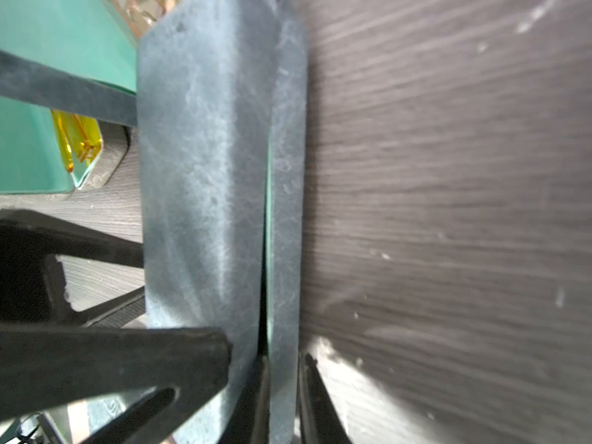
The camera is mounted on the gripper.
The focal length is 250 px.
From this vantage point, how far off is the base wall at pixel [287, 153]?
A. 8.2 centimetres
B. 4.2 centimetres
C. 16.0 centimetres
A. 8.2 centimetres
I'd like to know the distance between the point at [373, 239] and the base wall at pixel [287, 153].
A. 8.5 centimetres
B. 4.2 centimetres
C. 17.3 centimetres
B. 4.2 centimetres
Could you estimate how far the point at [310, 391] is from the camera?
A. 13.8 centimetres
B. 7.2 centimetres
B. 7.2 centimetres
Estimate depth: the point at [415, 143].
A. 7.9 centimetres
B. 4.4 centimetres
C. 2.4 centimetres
A. 7.9 centimetres
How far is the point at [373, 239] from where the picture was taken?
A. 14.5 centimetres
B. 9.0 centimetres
B. 9.0 centimetres
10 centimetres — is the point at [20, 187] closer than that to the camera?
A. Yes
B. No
B. No
